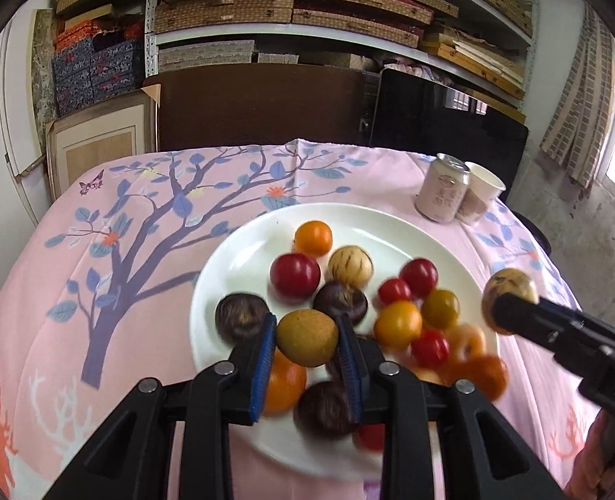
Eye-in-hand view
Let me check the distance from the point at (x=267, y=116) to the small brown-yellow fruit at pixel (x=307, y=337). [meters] 0.979 meters
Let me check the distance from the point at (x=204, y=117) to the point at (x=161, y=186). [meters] 0.696 meters
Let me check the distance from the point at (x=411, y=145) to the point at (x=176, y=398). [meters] 1.130 meters
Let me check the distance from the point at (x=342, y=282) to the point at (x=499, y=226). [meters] 0.342 meters
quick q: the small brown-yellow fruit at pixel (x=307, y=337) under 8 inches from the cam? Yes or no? yes
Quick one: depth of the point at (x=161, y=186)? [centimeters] 32.0 centimeters
